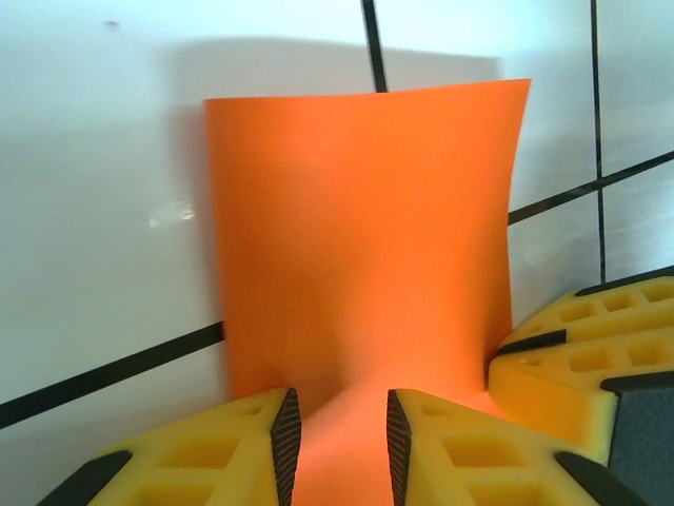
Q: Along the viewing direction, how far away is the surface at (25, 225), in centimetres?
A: 6.5 centimetres
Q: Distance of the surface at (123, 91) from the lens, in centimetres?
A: 7.0 centimetres
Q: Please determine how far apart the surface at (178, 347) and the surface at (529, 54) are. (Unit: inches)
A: 5.0 inches
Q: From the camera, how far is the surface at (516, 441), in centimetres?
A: 6.6 centimetres
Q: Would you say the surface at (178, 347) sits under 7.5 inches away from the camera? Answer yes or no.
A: Yes
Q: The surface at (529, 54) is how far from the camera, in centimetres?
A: 12.6 centimetres
